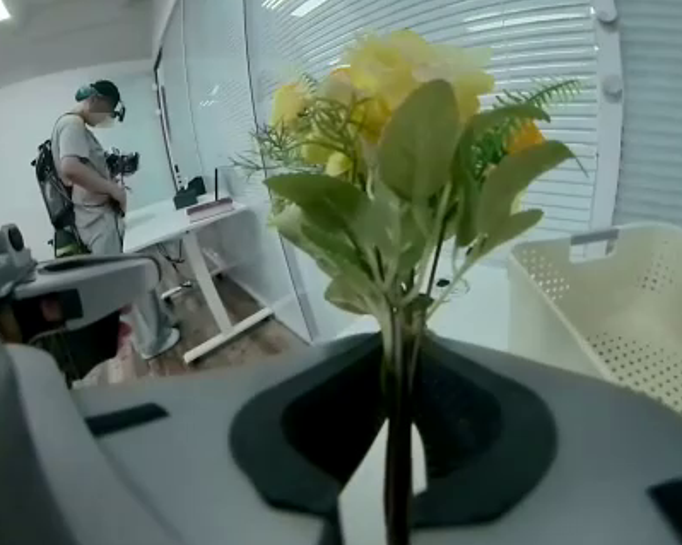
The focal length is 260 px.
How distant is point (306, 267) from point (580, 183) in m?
1.014

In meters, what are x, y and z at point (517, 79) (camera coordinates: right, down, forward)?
(0.275, -0.309, 0.274)

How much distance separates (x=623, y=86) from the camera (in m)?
0.159

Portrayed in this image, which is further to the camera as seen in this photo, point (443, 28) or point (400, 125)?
point (443, 28)

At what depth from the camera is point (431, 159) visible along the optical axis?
0.082m

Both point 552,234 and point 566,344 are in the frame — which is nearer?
point 566,344

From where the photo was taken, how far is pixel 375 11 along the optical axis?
0.381 m

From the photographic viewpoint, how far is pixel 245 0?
0.680m

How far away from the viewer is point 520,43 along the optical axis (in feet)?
0.776

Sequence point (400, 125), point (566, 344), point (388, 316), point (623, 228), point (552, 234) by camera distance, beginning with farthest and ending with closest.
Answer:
point (552, 234) → point (623, 228) → point (566, 344) → point (388, 316) → point (400, 125)

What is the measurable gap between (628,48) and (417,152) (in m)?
0.444

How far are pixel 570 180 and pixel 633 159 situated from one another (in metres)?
0.110

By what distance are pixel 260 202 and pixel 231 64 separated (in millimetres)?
635

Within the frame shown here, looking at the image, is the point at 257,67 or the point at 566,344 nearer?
the point at 566,344

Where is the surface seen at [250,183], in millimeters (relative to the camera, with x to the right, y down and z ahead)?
(-437, -395, 1176)

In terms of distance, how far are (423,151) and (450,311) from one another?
341 millimetres

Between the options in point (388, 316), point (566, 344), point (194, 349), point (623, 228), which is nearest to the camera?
point (388, 316)

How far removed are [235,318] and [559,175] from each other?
1.841m

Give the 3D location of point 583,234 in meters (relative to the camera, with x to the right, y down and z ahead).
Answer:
(0.265, -0.028, 0.204)

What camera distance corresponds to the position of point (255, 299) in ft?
6.179

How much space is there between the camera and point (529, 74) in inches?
10.05

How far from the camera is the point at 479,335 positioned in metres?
0.320

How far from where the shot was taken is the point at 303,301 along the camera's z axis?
4.330ft
